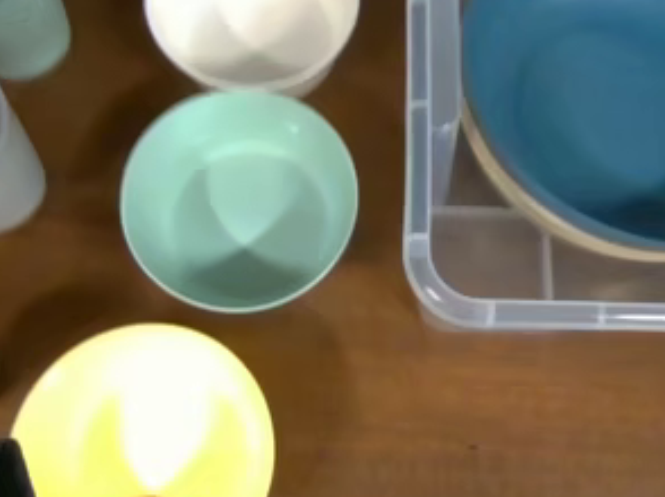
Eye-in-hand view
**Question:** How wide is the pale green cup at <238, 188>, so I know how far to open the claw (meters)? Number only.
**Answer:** 0.119

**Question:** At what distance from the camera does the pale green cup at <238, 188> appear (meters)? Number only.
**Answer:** 0.420

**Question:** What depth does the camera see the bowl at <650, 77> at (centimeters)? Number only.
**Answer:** 43.4

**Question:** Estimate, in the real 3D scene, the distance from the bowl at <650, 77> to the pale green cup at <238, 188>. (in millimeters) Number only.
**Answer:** 250

